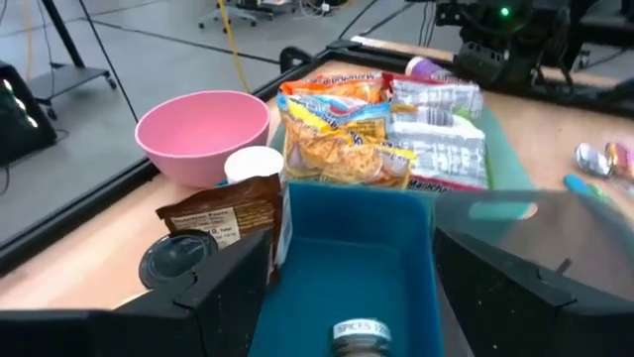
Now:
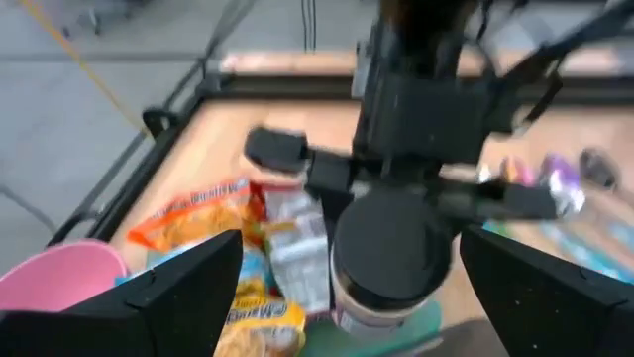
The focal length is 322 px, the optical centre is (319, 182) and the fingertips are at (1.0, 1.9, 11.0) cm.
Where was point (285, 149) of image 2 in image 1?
out of view
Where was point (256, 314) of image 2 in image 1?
[379, 143]
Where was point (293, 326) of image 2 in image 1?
[408, 158]
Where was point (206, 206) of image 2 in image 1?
[344, 85]
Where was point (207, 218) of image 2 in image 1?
[342, 94]
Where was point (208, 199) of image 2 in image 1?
[347, 80]
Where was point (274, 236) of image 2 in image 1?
[396, 114]
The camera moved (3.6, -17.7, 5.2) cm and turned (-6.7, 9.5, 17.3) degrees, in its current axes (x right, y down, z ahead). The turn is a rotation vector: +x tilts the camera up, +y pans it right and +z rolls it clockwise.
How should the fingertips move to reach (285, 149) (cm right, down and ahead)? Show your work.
Match in image 1: out of view, so can't triangulate
Estimated depth: about 18.2 cm
Right of the camera = (x - centre x) * depth / focal length = (285 - 319) * 18.2 / 322 = -1.9 cm
Down from the camera = (y - centre y) * depth / focal length = (149 - 182) * 18.2 / 322 = -1.9 cm
Offset = (right, down, depth) - fingertips = (-1.9, -1.9, 18.2) - (1.0, 1.9, 11.0) = (-2.9, -3.8, 7.2) cm
Would the fingertips close on that exact spot? no
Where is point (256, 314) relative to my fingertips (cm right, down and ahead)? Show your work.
Match in image 1: (379, 143)
Lens distortion: small
Corrected for the turn = (379, 143) rotated by (6.7, -9.5, -17.3) degrees = (306, 97)
Shift in y = 97 - 314 = -217 px
Pixels from centre = 97 - 182 = -85 px
Depth = (focal length * move down - pixels from centre * move ahead) / shift = (322 * (-17.7) - (-85) * 5.2) / (-217) = (-5699.4 - (-442)) / (-217) = -5257.4 / (-217) = 24.2 cm
Right of the camera = (x - centre x) * depth / focal length = (256 - 319) * 24.2 / 322 = -4.7 cm
Down from the camera = (y - centre y) * depth / focal length = (314 - 182) * 24.2 / 322 = 9.9 cm
Offset = (right, down, depth) - fingertips = (-4.7, 9.9, 24.2) - (1.0, 1.9, 11.0) = (-5.7, 8.0, 13.2) cm
Would the fingertips close on that exact spot? no
